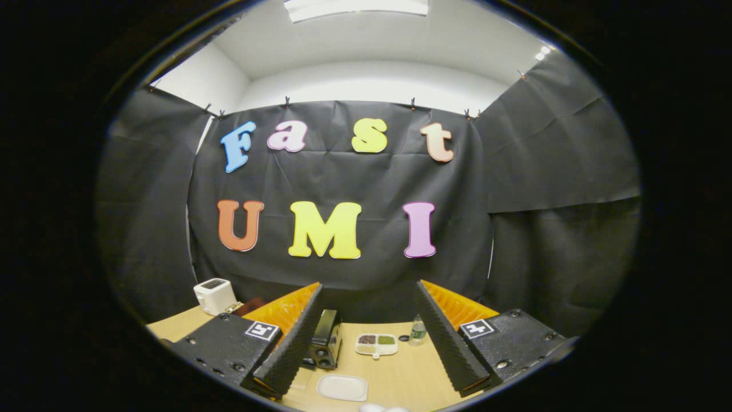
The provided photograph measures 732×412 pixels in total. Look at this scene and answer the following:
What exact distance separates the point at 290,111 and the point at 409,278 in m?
1.287

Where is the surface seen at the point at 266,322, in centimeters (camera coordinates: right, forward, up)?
(-5.7, 7.2, -7.3)

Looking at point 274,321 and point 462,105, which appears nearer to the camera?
point 274,321

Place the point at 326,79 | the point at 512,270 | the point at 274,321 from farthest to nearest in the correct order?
the point at 326,79 > the point at 512,270 > the point at 274,321

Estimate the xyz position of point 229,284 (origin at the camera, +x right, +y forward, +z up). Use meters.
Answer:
(-0.688, 0.632, -0.423)

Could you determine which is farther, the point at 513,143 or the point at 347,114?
the point at 347,114

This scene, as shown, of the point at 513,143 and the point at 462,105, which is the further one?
the point at 462,105

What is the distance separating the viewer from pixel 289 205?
2.737 ft

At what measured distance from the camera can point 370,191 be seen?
0.888 m

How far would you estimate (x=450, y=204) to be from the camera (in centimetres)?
87.8

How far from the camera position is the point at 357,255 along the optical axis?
0.818 meters

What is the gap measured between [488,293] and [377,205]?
0.844m

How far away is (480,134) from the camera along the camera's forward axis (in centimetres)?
94.4

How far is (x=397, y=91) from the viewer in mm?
1025

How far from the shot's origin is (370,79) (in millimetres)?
1031

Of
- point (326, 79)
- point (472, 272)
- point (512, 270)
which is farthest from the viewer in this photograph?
point (326, 79)

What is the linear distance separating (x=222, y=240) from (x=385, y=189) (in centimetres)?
93.4

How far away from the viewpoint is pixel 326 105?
94.5 cm

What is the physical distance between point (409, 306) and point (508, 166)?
3.185ft

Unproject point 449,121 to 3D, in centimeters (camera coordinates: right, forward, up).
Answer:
(54.8, 98.5, 66.1)

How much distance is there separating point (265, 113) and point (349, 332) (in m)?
1.477

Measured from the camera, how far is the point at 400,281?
80.6 cm

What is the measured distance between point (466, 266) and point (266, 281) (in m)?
1.032
